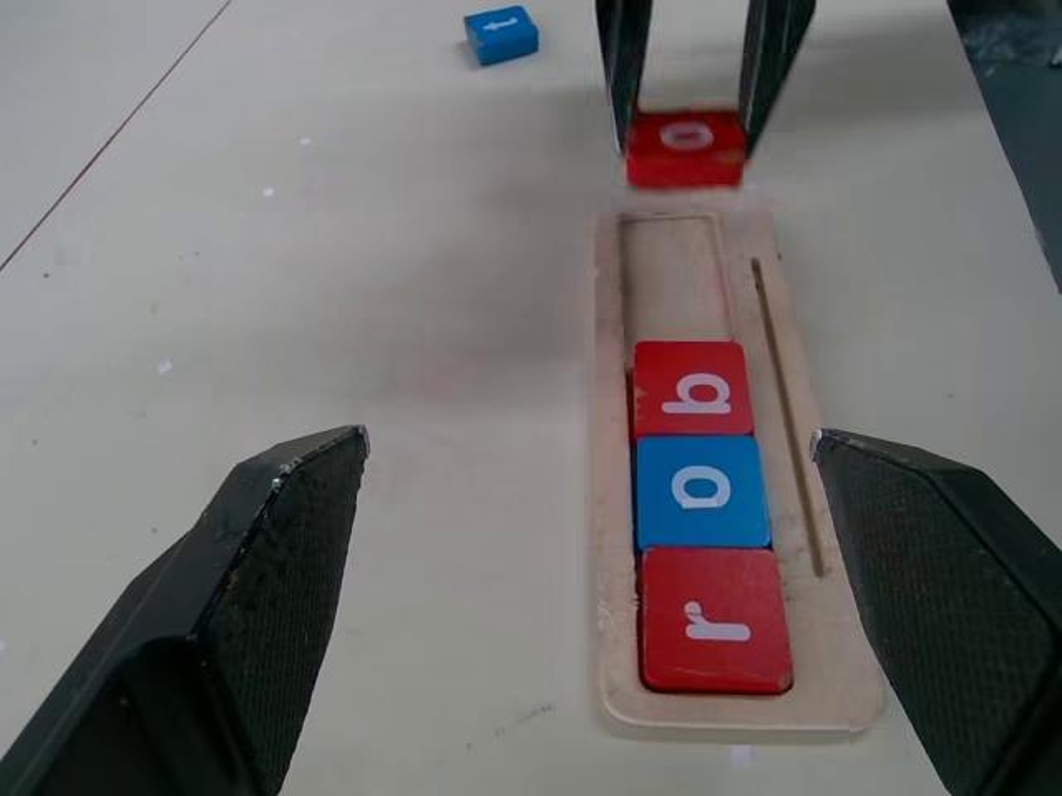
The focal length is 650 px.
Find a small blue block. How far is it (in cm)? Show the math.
Location: (498, 33)
Opposite edges: (468, 42), (536, 27)
Apparent span = √((536 - 468)² + (42 - 27)²) = 70 px
True span ≈ 3.3 cm
Depth = focal length · true span / apparent span = 650 · 3.3 / 70 = 30.6 cm
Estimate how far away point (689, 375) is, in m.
0.178
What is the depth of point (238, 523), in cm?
6.8
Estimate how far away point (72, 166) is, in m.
0.293
